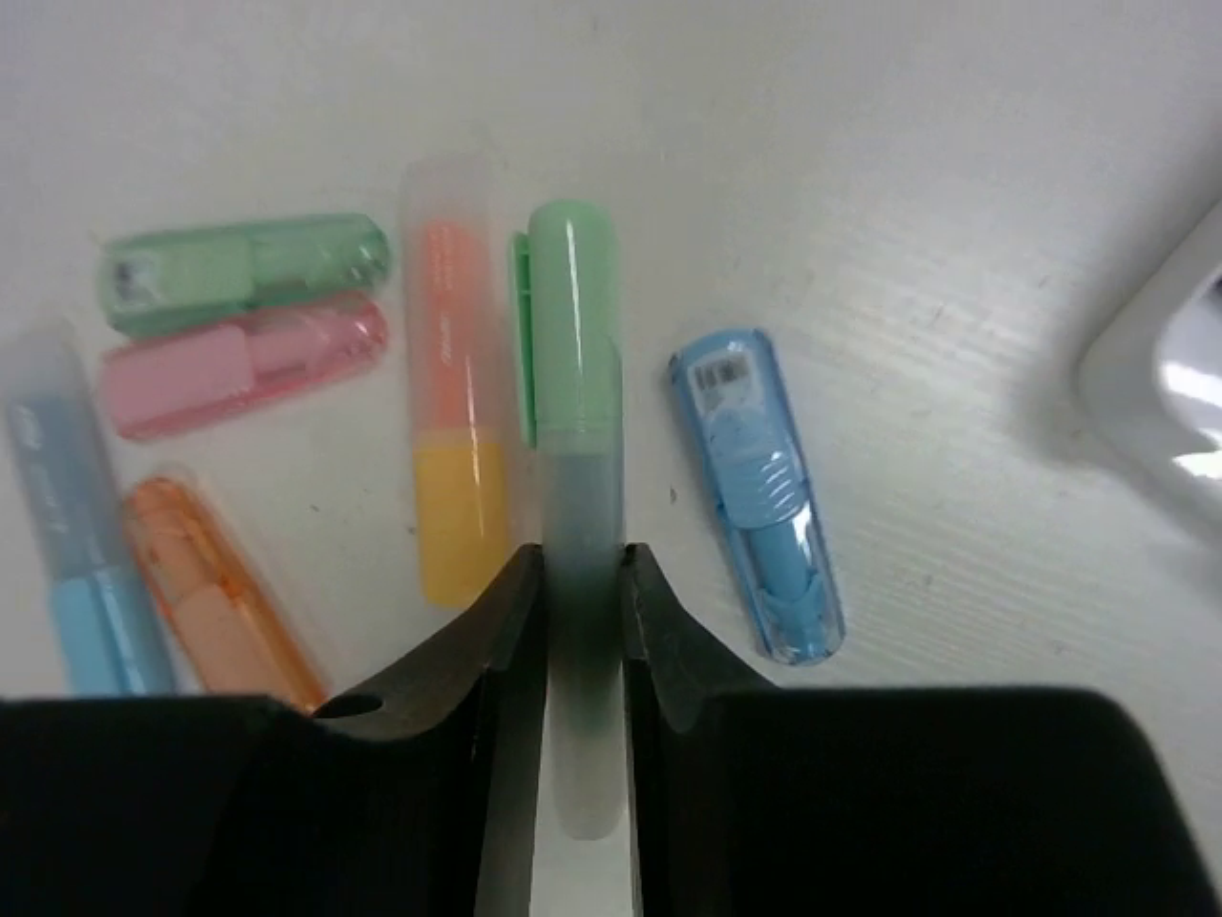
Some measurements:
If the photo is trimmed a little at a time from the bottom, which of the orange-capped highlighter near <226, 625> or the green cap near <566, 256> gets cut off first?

the orange-capped highlighter

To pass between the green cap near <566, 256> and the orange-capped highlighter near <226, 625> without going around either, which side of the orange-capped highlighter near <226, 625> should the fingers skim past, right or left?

right

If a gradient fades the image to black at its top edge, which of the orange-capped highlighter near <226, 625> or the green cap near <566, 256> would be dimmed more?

the green cap

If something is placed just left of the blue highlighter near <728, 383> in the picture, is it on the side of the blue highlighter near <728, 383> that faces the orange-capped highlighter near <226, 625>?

yes

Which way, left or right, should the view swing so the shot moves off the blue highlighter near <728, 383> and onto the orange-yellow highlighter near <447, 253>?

left

